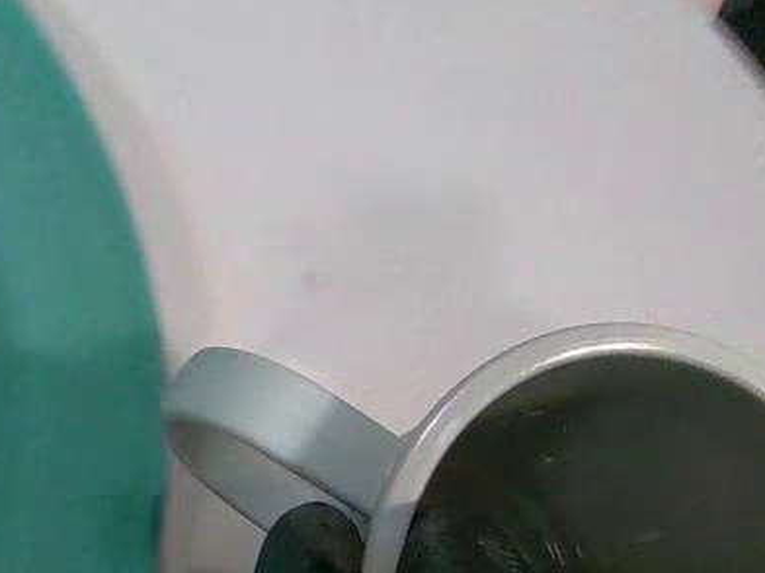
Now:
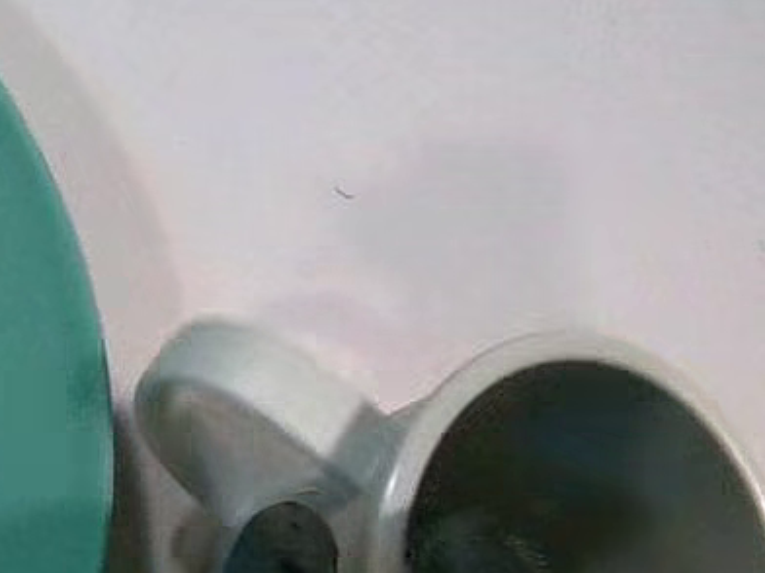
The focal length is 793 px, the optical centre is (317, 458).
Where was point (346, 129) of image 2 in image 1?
[331, 222]
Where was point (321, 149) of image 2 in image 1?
[306, 236]
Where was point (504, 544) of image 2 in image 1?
on the gripper
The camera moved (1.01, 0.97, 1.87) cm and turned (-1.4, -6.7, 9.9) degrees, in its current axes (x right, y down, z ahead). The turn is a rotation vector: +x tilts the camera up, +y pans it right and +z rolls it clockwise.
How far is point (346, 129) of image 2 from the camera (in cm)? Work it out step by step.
Match in image 1: (331, 222)
Lens distortion: small
Without the rotation = (331, 222) rotated by (1.4, 6.7, -9.9) degrees = (381, 192)
Shift in y = 192 - 129 = 63 px
Pixels from centre = 192 - 458 = -266 px
Depth = (focal length * move down - pixels from centre * move ahead) / shift = (793 * 0.97 - (-266) * 1.87) / 63 = (769.21 - (-497.42)) / 63 = 1266.63 / 63 = 20.1 cm
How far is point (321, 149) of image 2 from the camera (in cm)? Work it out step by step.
Match in image 1: (306, 236)
Lens distortion: small
Without the rotation = (306, 236) rotated by (1.4, 6.7, -9.9) degrees = (359, 212)
Shift in y = 212 - 149 = 63 px
Pixels from centre = 212 - 458 = -246 px
Depth = (focal length * move down - pixels from centre * move ahead) / shift = (793 * 0.97 - (-246) * 1.87) / 63 = (769.21 - (-460.02)) / 63 = 1229.23 / 63 = 19.5 cm
